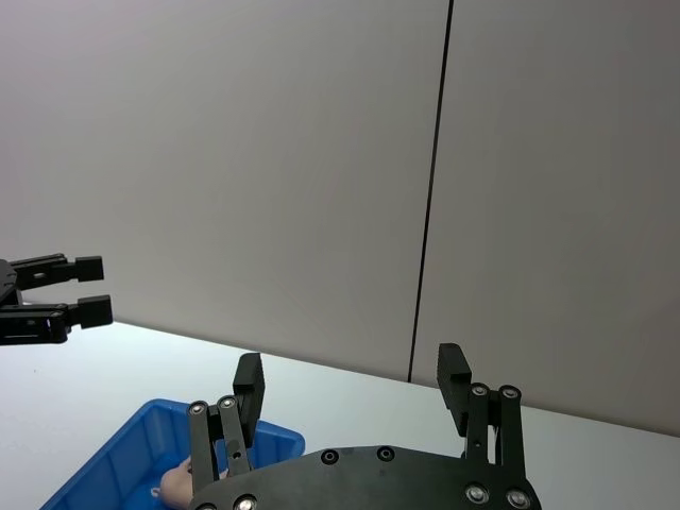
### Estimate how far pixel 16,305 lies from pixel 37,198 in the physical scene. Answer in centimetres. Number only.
48.7

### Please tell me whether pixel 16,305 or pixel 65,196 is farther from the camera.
pixel 65,196

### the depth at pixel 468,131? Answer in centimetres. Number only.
44.6

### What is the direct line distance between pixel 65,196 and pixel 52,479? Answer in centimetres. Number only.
39.4

